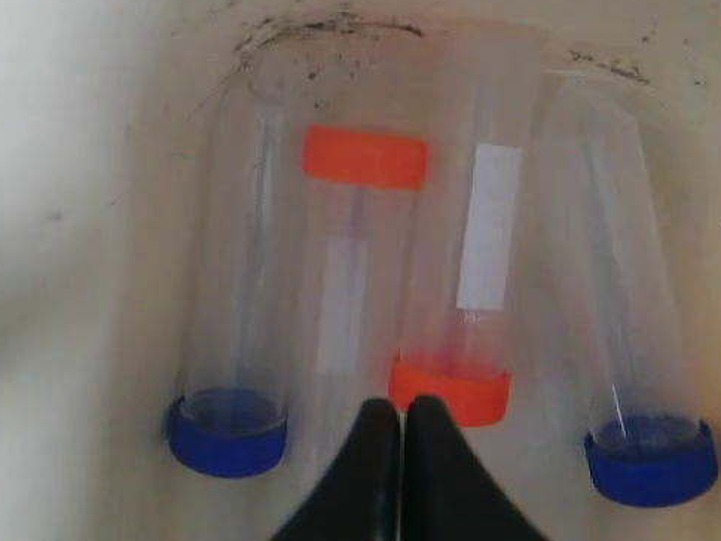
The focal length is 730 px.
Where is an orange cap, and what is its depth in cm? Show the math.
Location: (384, 161)
Endpoints: (305, 149), (426, 166)
Size in the image = sqrt((426 - 305)^2 + (166 - 149)^2) = 122 px
Real size ≈ 3.4 cm
Distance = focal length * real size / size in the image = 730 * 3.4 / 122 = 20.3 cm
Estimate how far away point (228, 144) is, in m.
0.213
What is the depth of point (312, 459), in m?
0.234
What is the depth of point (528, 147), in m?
0.214
